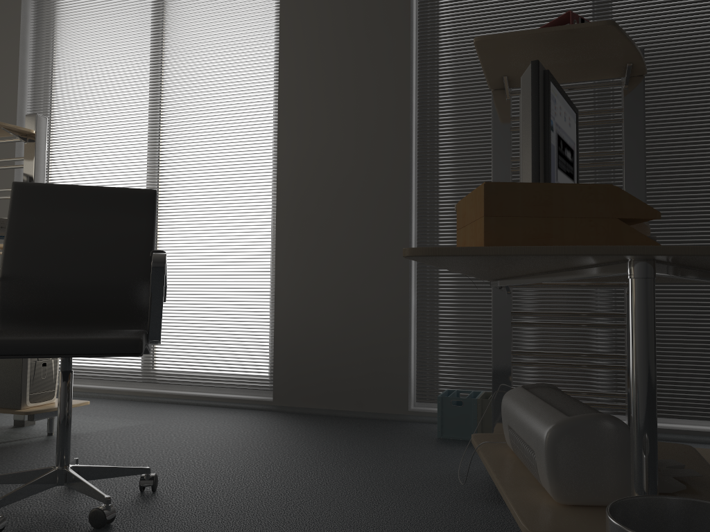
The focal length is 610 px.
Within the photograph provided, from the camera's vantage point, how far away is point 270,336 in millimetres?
3631

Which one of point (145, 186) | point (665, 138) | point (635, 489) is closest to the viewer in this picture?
point (635, 489)

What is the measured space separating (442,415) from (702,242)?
4.92ft

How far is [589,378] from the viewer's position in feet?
10.1

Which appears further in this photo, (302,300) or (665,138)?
(302,300)

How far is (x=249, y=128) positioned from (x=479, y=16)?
58.6 inches

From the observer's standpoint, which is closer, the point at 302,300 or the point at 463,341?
the point at 463,341

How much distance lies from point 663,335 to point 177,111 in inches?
126

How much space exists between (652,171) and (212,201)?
8.11ft

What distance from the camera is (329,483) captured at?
2.15m

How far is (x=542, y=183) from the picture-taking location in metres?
1.06

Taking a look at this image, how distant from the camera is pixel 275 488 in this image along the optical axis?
2.09m

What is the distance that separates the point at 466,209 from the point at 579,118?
228cm

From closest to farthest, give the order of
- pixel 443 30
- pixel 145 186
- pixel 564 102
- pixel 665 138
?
1. pixel 564 102
2. pixel 665 138
3. pixel 443 30
4. pixel 145 186

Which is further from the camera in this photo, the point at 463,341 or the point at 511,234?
the point at 463,341

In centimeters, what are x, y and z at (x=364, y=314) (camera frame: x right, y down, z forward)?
(5, 27, 339)

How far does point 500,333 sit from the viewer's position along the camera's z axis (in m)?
2.32

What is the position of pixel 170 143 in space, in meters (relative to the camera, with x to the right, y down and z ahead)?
(-1.22, -0.82, 4.08)

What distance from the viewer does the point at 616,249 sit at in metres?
0.94

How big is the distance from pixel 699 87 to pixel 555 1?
2.78 feet

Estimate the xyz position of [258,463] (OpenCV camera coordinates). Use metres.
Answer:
(-0.37, 0.77, 2.39)

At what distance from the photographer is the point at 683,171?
299 centimetres

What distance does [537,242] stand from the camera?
1049 mm
